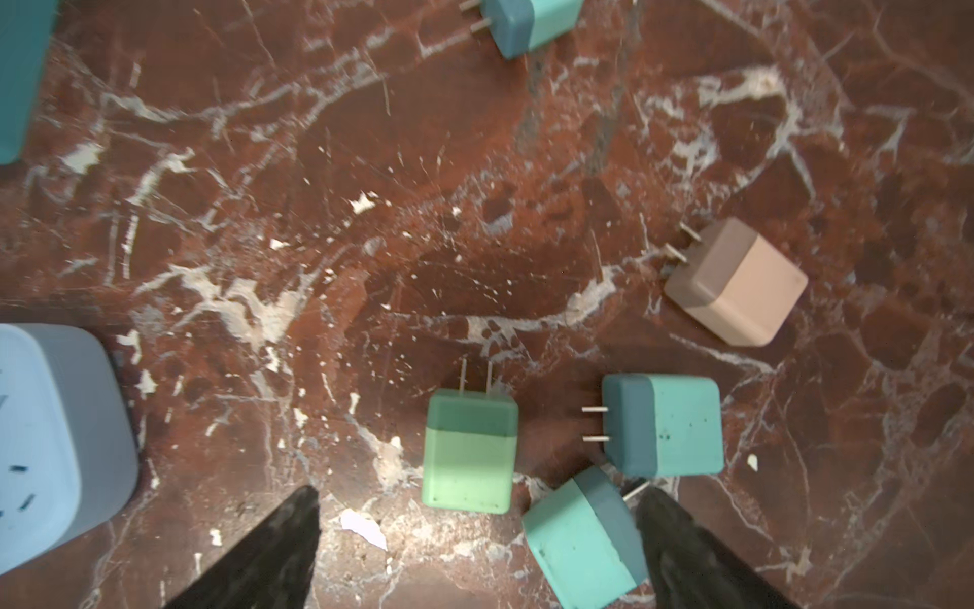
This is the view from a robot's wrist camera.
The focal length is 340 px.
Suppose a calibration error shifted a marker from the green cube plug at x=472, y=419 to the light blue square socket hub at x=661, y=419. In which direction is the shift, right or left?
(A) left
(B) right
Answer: (B) right
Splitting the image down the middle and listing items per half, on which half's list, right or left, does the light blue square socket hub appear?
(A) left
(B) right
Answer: (B) right
